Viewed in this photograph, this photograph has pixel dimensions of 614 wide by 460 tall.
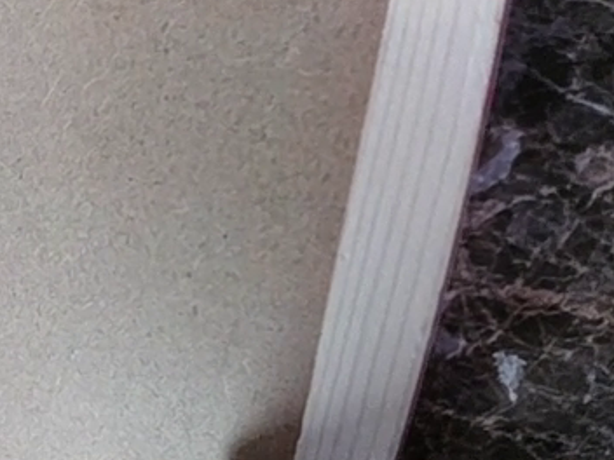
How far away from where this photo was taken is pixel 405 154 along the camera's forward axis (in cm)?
8.4

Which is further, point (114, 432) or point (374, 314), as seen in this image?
point (114, 432)

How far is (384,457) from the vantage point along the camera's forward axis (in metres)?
0.09

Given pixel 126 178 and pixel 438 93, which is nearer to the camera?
pixel 438 93

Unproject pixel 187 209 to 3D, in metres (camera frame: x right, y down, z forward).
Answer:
(-0.020, -0.003, 0.100)

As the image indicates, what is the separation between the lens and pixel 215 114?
0.10 meters

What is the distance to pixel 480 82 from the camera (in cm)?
7.8

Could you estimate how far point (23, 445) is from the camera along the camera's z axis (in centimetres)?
11.9

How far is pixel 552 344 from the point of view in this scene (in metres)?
0.09

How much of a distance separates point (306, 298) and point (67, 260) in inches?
1.89

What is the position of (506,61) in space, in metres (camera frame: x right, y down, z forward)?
(0.031, -0.026, 0.086)

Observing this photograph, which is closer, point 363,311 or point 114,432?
point 363,311

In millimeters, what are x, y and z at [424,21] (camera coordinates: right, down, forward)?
(17, -30, 81)

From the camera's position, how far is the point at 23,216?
11.1cm

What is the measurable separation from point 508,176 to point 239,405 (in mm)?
59

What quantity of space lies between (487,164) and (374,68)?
0.076 ft

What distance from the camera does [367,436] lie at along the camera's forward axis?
3.55 inches

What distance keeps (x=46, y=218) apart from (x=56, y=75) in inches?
1.08

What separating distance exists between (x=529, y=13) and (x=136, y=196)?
0.07 m

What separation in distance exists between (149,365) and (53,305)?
0.02 meters

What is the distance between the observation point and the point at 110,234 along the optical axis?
105mm
